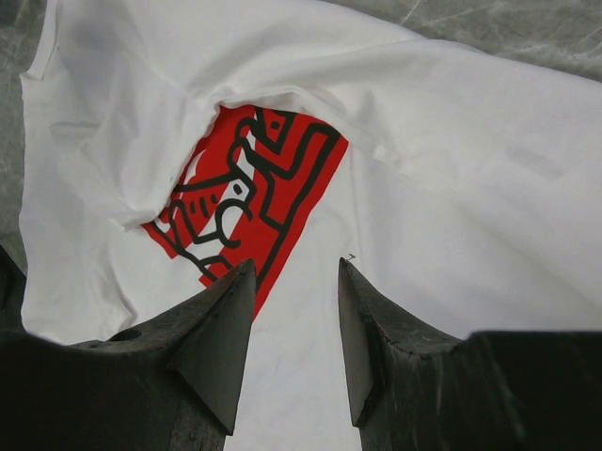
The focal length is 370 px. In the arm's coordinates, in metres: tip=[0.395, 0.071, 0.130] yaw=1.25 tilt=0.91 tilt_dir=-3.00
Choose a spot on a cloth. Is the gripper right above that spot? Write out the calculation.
Cloth: at (292, 135)
Going straight down, the gripper lands at: (387, 238)
Offset right in the image ≈ -0.075 m
Offset up in the image ≈ 0.074 m
Image right, in the arm's axes = (cos(yaw), sin(yaw)) = (cos(1.25), sin(1.25)) = (0.315, 0.949)
Image up, in the arm's axes = (-sin(yaw), cos(yaw)) = (-0.949, 0.315)
Move = offset right × image right + offset up × image up = -0.075 × (0.315, 0.949) + 0.074 × (-0.949, 0.315) = (-0.094, -0.048) m
Goal = tip + move = (0.395, 0.071) + (-0.094, -0.048) = (0.301, 0.023) m
Distance to move = √((-0.094)² + (-0.048)²) = 0.106 m
Lined up (within 0.02 m)? 0.106 ≥ 0.02, so no
